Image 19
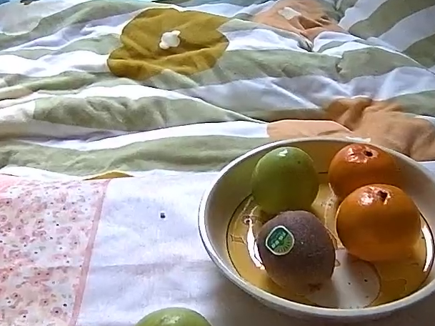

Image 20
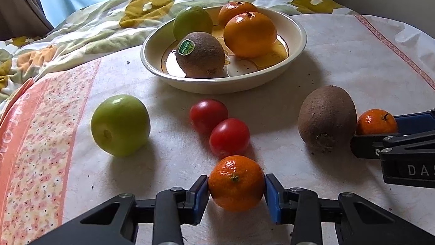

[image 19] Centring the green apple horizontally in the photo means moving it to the left.
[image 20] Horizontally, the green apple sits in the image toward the left.
